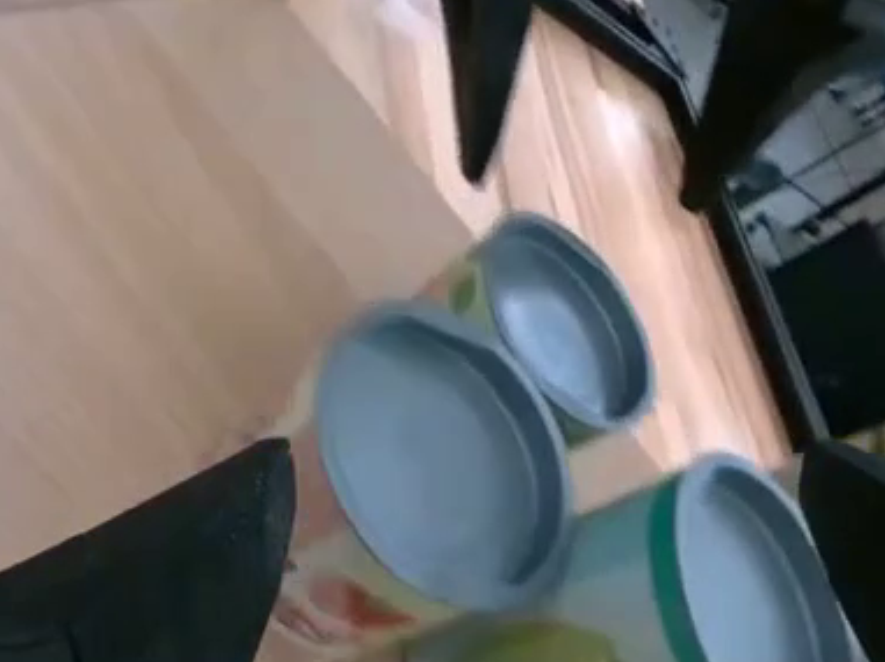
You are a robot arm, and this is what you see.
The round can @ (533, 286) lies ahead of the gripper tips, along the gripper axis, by 4 inches.
